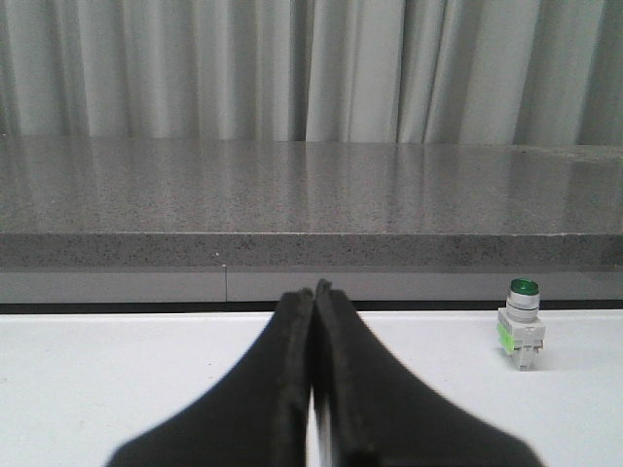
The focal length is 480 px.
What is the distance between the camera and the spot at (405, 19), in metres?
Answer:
It's about 1.067 metres away.
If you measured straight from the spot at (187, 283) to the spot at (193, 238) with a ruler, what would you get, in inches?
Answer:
2.3 inches or so.
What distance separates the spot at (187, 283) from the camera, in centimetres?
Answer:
Estimated at 53.4 centimetres.
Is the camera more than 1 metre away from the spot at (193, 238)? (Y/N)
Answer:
N
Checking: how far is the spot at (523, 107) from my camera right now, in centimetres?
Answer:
Its depth is about 117.2 centimetres.
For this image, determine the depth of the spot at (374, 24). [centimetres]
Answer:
Depth: 105.5 centimetres.
